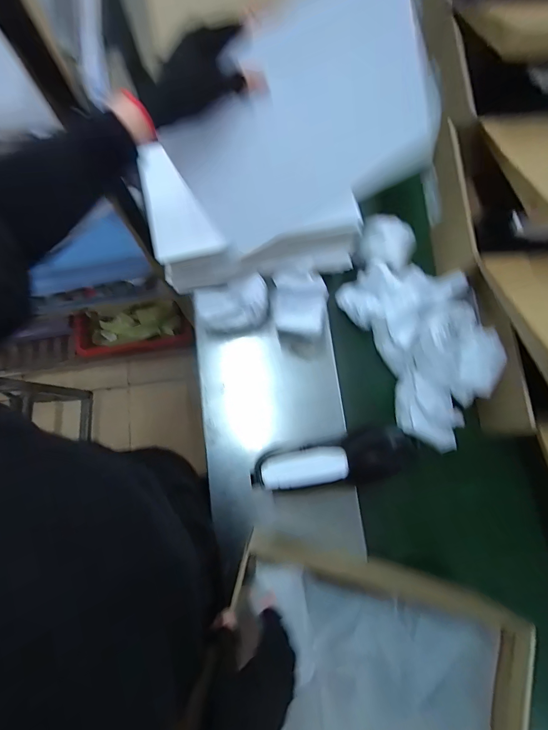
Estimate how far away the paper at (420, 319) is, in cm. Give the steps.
Edge pixels: (364, 224), (463, 423)
True span ≈ 35.4 cm
Span in the image = sqrt((463 - 364)^2 + (423 - 224)^2) = 222 px
Focal length ≈ 360 px
Depth = focal length * true span / span in the image = 360 * 35.4 / 222 = 57.4 cm
